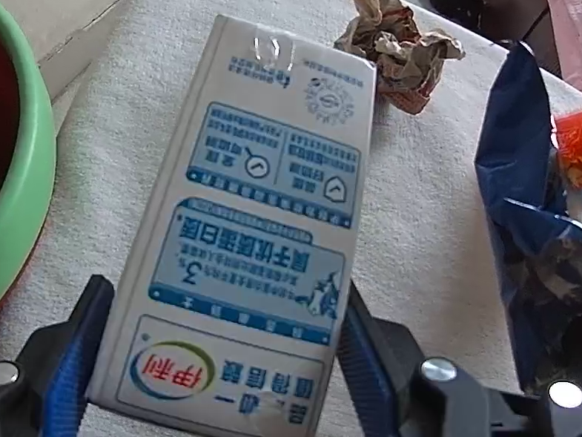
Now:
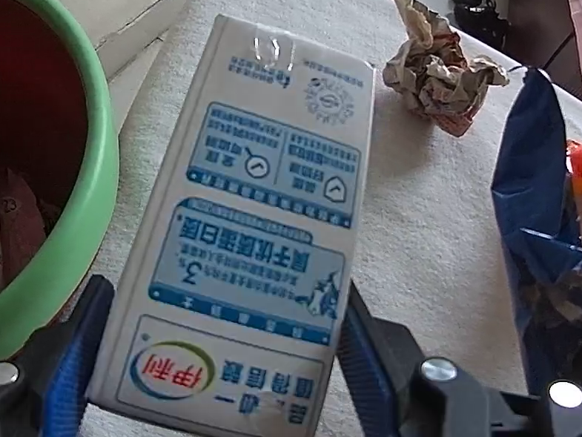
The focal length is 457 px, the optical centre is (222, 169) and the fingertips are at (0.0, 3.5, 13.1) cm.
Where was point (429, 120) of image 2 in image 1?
[383, 98]
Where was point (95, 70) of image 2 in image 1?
[28, 66]
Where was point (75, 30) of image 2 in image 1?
[11, 28]
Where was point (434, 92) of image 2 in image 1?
[384, 69]
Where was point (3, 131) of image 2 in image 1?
out of view
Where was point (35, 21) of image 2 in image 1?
out of view
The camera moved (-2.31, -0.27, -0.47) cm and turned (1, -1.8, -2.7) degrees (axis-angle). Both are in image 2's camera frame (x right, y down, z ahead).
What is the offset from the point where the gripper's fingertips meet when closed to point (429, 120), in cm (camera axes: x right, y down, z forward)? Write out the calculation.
In image 1: (383, 98)
Lens distortion: too large to triangulate
Depth by eye ≈ 28.7 cm
Right of the camera ≈ 14.1 cm
Down from the camera ≈ -3.3 cm
Offset = (right, down, depth) − fingertips = (14.1, -3.3, 28.7) − (0.0, 3.5, 13.1) = (14.1, -6.8, 15.6) cm
Would the fingertips close on that exact spot? no
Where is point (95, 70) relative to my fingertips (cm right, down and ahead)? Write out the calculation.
In image 1: (28, 66)
Lens distortion: too large to triangulate
Depth by eye ≈ 20.6 cm
Right of the camera ≈ -6.0 cm
Down from the camera ≈ -4.6 cm
Offset = (right, down, depth) − fingertips = (-6.0, -4.6, 20.6) − (0.0, 3.5, 13.1) = (-6.0, -8.1, 7.5) cm
Would the fingertips close on that exact spot? no
